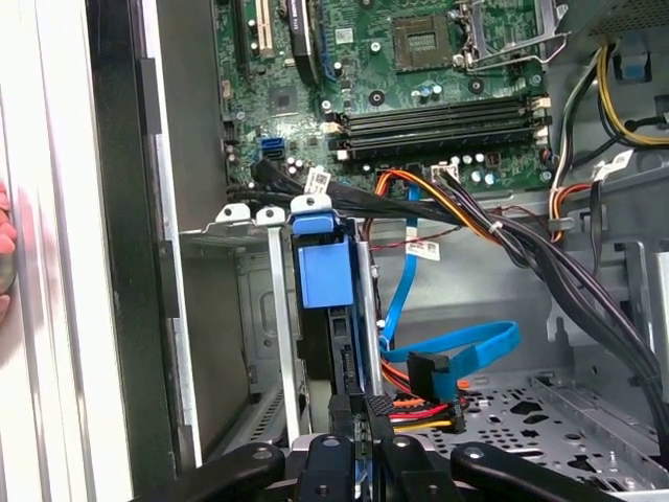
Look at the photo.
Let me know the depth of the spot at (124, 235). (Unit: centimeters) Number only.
17
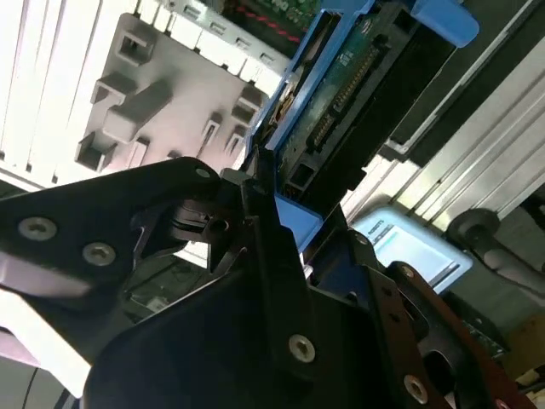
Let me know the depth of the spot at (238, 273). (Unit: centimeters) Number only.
8
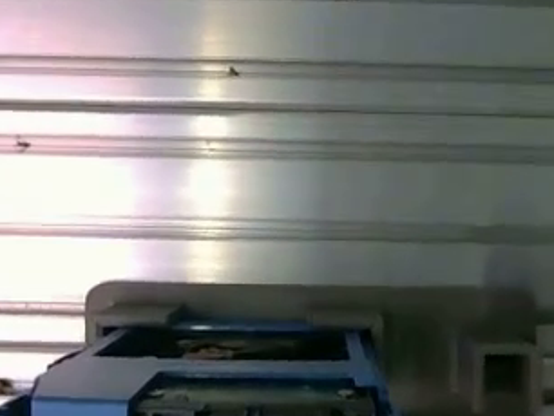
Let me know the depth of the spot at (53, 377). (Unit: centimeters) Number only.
22
